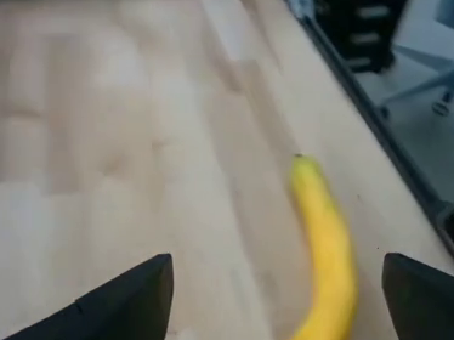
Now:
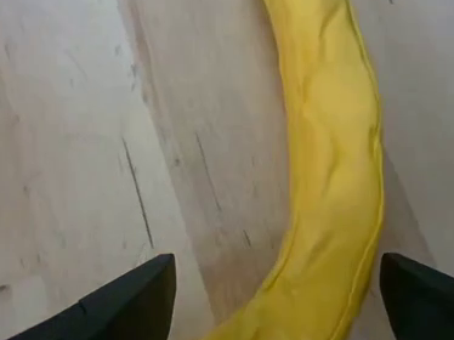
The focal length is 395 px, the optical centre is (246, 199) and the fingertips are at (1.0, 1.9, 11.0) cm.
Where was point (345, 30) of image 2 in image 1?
[333, 215]
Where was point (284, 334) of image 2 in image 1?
out of view
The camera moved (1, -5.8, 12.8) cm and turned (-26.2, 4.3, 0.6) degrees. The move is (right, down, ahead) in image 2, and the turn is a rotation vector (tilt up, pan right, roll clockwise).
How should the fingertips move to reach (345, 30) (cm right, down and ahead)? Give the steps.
Same point in image 1: (333, 215)
Lens distortion: small
Corrected for the turn = (333, 215) rotated by (26.2, -4.3, -0.6) degrees = (308, 24)
Shift in x = 308 - 345 = -37 px
Pixels from centre = 308 - 246 = 62 px
Depth = (focal length * move right - pixels from centre * move ahead) / shift = (395 * 1 - 62 * 12.8) / (-37) = (395 - 793.6) / (-37) = -398.6 / (-37) = 10.8 cm
Right of the camera = (x - centre x) * depth / focal length = (345 - 246) * 10.8 / 395 = 2.7 cm
Down from the camera = (y - centre y) * depth / focal length = (30 - 199) * 10.8 / 395 = -4.6 cm
From the fingertips = (right, down, depth) - fingertips = (2.7, -4.6, 10.8) - (1.0, 1.9, 11.0) = (1.7, -6.5, -0.2) cm
Between the fingers? no
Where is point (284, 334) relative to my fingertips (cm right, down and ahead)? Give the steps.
Same point in image 1: out of view, so can't triangulate
Depth by eye: about 9.4 cm
Right of the camera = (x - centre x) * depth / focal length = (284 - 246) * 9.4 / 395 = 0.9 cm
Down from the camera = (y - centre y) * depth / focal length = (334 - 199) * 9.4 / 395 = 3.2 cm
From the fingertips = (right, down, depth) - fingertips = (0.9, 3.2, 9.4) - (1.0, 1.9, 11.0) = (-0.1, 1.3, -1.6) cm
Between the fingers? yes
